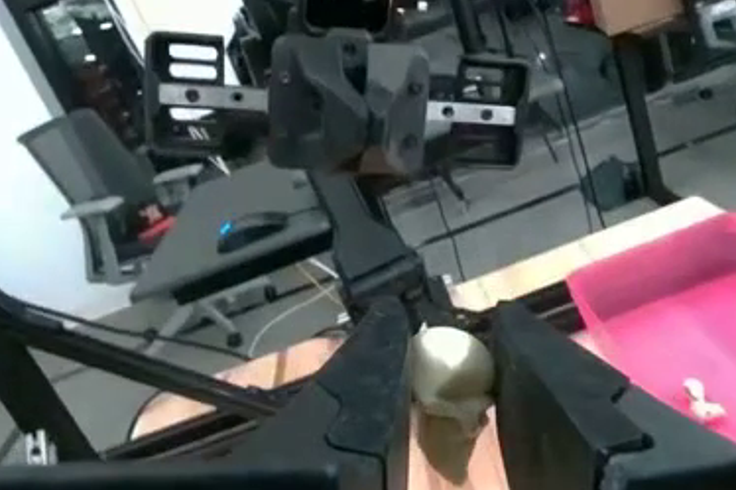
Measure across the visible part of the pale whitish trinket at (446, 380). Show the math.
True size: about 1.4 cm
Endpoints: (429, 414), (470, 335)
Size in pixels = sqrt((470 - 429)^2 + (414 - 335)^2) = 89 px
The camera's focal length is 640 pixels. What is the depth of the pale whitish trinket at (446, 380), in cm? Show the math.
Distance from the camera = focal length * true size / size in pixels = 640 * 1.4 / 89 = 10.1 cm
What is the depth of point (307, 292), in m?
2.991
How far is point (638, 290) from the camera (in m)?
0.641
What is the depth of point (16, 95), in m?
3.187
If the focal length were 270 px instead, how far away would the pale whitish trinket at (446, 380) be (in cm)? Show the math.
Distance from the camera = focal length * true size / size in pixels = 270 * 1.4 / 89 = 4.2 cm
